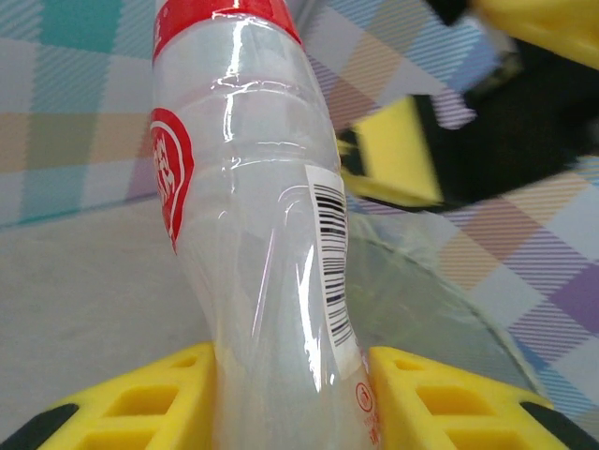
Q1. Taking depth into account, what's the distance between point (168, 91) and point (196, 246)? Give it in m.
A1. Looks like 0.038 m.

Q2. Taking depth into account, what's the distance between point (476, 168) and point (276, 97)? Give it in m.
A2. Looks like 0.143 m.

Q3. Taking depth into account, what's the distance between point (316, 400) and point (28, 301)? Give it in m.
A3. Looks like 0.504 m.

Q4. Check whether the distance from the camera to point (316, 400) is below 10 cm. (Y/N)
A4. Y

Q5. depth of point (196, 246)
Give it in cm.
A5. It's 7.5 cm away.

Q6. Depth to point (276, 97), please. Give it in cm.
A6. Maybe 7.9 cm.

